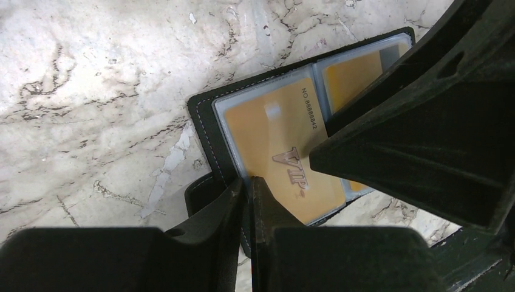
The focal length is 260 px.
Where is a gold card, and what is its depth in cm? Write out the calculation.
Position in the image: (276, 126)
Endpoints: (266, 93), (315, 219)
Size in pixels = √((315 - 266)² + (219 - 93)²) = 135 px
Actual size ≈ 8.5 cm
Depth = focal length × actual size / size in pixels = 260 × 8.5 / 135 = 16.4 cm
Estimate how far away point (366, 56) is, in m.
0.159
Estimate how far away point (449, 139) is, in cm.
9.6
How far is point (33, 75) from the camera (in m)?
0.111
